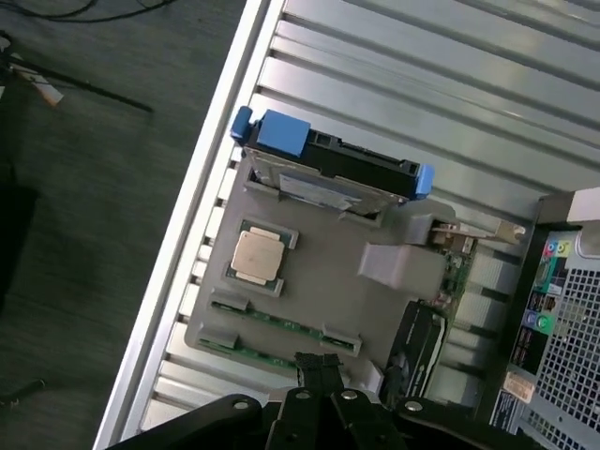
The camera sees the ram @ [277, 322] at a depth of three hundred forty millimetres.
The distance from the camera to pixel [561, 397] is two hundred eighty-five millimetres.
The offset in depth of pixel [65, 111] relative to the CPU @ [255, 254] is eight hundred sixty-four millimetres.
Going straight from the CPU @ [255, 254] to the ram @ [277, 322] covers sixty-six millimetres.
In camera coordinates, the grey tray @ [329, 273] has a depth of three hundred fifty-seven millimetres.
Pixel [81, 122] appears at a camera distance of one thousand two hundred six millimetres.
Comparing pixel [144, 90] with pixel [267, 205], the nearer to the camera is pixel [267, 205].
From the lens, pixel [137, 422] is about three hundred fifty-eight millimetres away.
